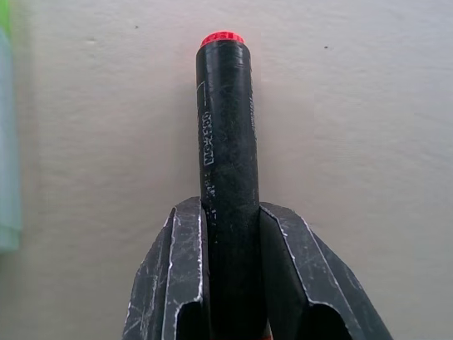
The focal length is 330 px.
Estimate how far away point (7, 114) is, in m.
0.10
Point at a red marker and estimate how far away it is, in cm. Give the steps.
Location: (227, 182)
Opposite edges: (200, 188), (257, 185)
Size in pixels = √((257 - 200)² + (188 - 185)²) = 57 px
Actual size ≈ 1.6 cm
Depth = focal length · actual size / size in pixels = 330 · 1.6 / 57 = 9.3 cm
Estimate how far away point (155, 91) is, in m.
0.12
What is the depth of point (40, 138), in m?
0.11
